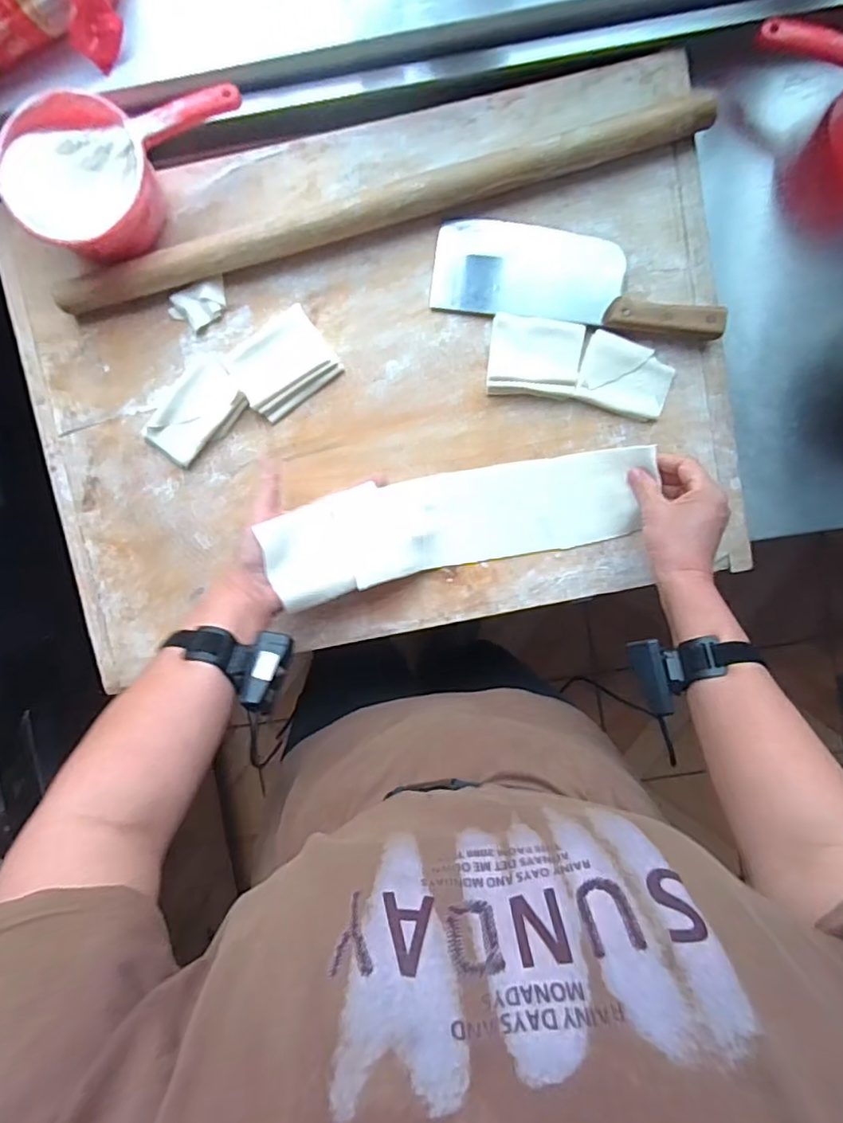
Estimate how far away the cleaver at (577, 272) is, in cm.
61.7
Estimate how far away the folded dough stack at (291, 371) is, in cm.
63.6
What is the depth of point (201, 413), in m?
0.637
